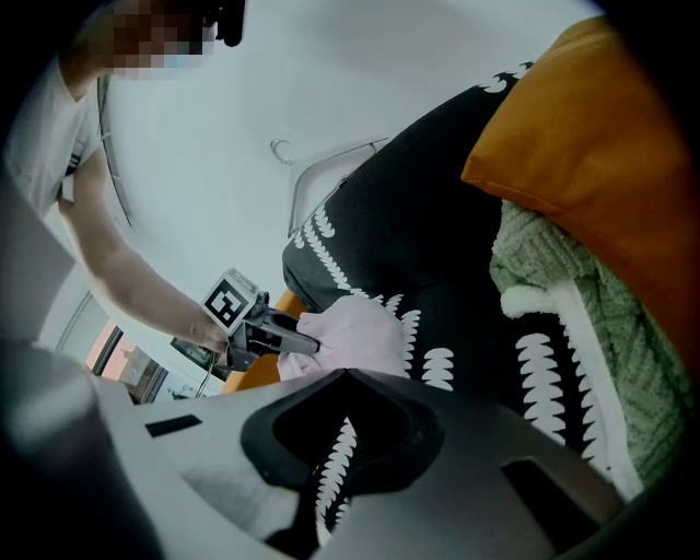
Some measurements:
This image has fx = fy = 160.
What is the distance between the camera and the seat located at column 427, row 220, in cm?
Around 29.4 cm.
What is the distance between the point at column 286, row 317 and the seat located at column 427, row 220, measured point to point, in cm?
Straight line: 33.4 cm.
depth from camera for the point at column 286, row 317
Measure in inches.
Roughly 12.0 in from the viewpoint.
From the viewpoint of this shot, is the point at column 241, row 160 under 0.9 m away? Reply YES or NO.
YES
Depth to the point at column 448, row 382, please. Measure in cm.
About 18.7 cm.
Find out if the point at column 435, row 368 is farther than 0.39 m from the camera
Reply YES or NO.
NO
